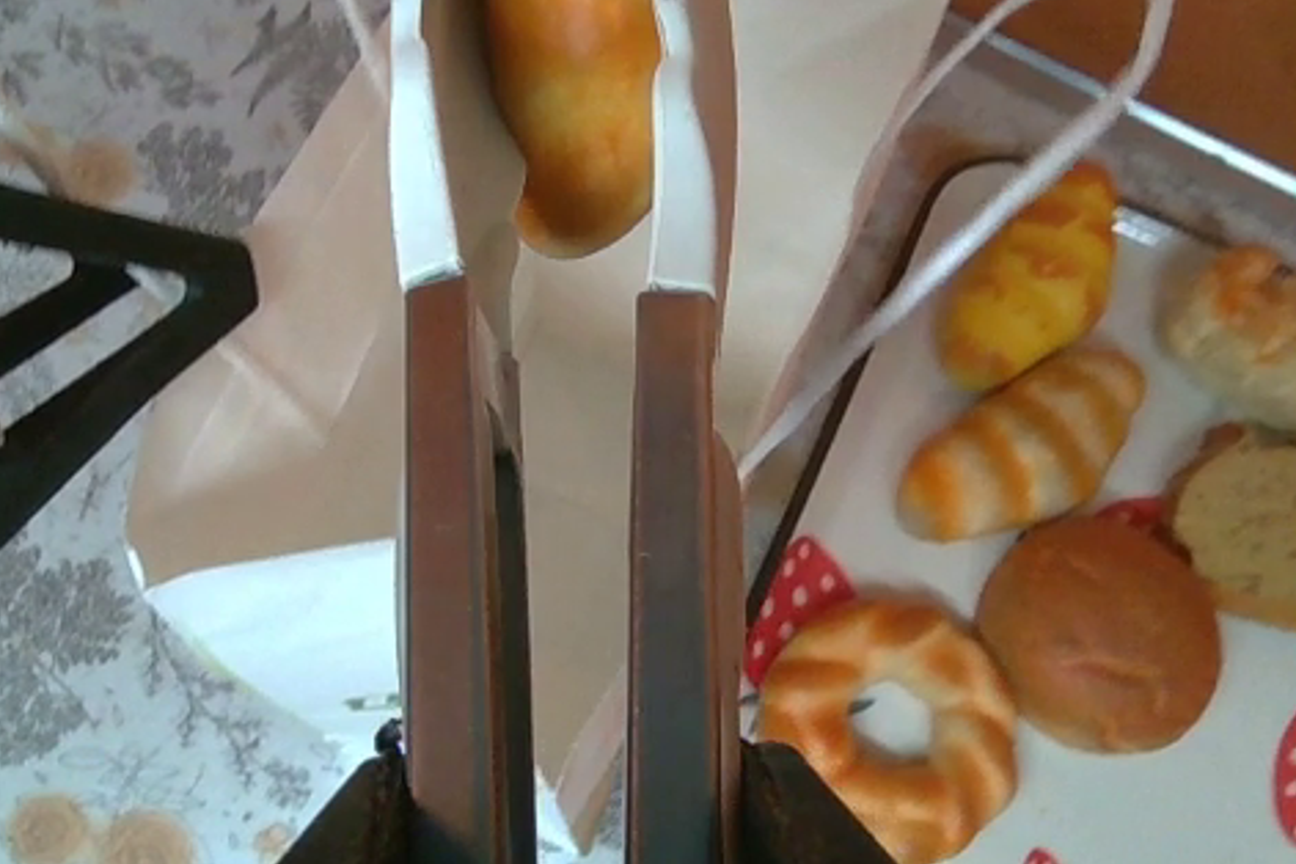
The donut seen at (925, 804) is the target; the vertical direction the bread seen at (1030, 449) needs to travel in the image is down.
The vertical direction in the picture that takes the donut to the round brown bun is up.
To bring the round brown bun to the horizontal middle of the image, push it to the left.
